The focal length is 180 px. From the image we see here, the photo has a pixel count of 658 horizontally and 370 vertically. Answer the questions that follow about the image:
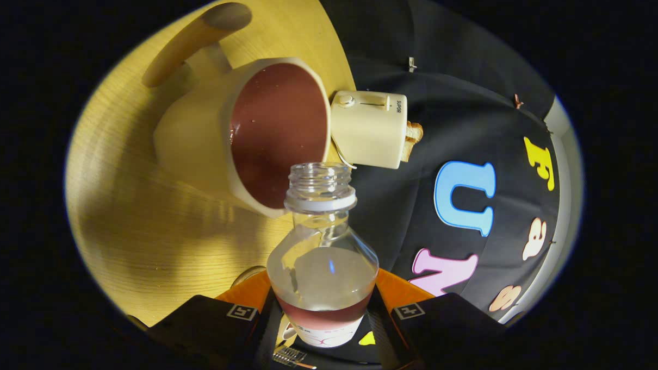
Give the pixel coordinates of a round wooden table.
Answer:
(138, 244)

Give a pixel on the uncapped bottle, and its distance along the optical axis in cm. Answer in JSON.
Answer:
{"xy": [322, 266], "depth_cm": 7.7}

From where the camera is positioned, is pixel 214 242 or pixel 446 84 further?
pixel 446 84

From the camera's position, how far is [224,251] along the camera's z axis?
167mm

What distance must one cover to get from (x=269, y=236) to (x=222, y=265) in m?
0.095

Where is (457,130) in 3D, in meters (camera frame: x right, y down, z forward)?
(0.568, -0.284, 0.608)

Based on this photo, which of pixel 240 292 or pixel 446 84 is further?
pixel 446 84

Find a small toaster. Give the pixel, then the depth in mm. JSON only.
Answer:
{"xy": [368, 127], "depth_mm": 316}

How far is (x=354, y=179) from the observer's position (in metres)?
0.688

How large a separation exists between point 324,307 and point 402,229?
59.7cm

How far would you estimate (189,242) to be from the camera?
12.3 cm

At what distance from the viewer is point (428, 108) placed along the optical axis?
0.666 metres

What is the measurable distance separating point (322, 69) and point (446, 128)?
61.6cm

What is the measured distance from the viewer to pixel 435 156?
2.023 ft

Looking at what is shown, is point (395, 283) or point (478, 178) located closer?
point (395, 283)

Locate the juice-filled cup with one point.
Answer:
(235, 136)

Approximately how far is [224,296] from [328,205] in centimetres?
9.0

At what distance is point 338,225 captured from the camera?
8.5cm

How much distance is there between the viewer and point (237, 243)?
0.187 metres

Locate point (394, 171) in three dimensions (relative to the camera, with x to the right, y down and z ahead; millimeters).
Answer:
(251, -62, 652)

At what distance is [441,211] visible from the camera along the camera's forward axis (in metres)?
0.564
